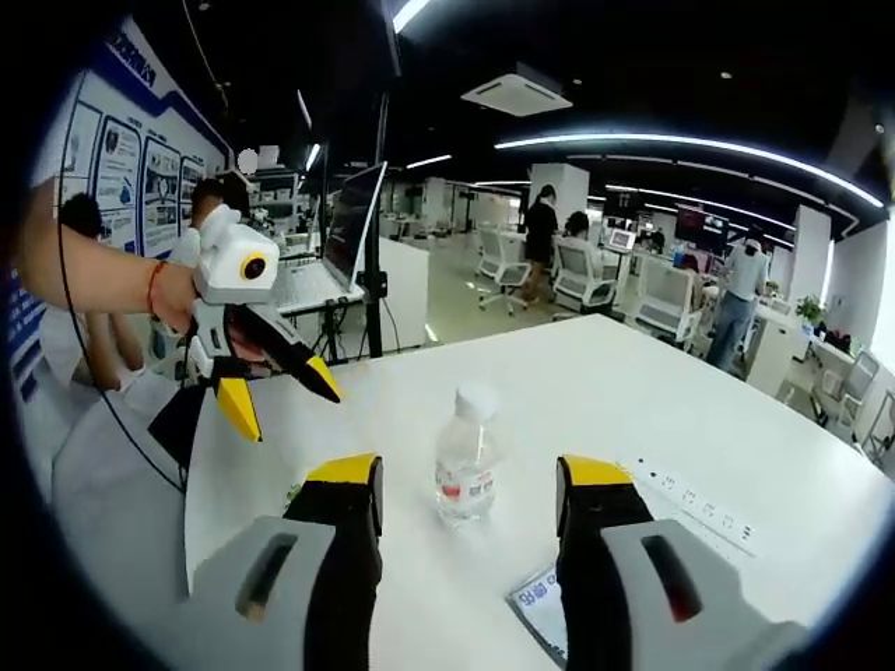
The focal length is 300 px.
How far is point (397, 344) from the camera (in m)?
2.137
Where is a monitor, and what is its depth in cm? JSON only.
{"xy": [355, 206], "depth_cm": 55.1}
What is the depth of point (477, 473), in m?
0.221
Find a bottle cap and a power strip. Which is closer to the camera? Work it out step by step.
Bottle cap: pixel (477, 399), depth ≈ 21.1 cm
Power strip: pixel (657, 478), depth ≈ 31.6 cm
Comparison: 21.1 < 31.6
Closer: bottle cap
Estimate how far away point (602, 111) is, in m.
2.785
